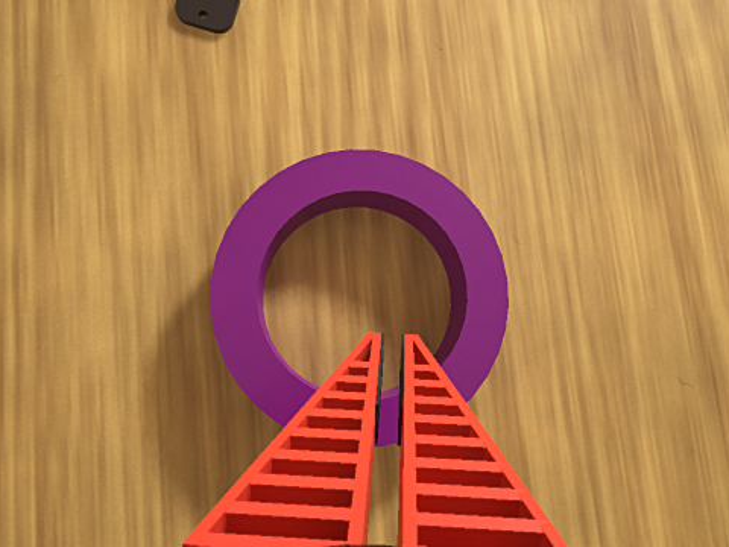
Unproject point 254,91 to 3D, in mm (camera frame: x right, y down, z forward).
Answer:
(-46, -75, 222)

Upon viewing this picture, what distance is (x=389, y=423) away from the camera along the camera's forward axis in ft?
0.607

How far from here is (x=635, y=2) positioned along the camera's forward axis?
24.6 centimetres

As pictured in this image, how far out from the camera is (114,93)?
0.216 meters

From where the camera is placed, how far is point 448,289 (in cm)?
21.8

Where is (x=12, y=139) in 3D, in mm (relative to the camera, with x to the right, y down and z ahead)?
(-136, -52, 210)

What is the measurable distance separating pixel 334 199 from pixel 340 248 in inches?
0.88

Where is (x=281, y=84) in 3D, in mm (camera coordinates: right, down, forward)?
(-35, -79, 224)

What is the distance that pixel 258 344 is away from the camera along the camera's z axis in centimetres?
18.5

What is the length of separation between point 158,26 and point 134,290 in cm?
11.0

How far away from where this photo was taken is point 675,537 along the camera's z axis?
8.39 inches

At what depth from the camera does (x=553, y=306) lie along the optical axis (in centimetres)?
22.2

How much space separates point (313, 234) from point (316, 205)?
1.8cm

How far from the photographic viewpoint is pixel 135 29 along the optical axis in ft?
0.724

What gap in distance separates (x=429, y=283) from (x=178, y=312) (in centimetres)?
9.9

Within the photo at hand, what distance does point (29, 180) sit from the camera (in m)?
0.208
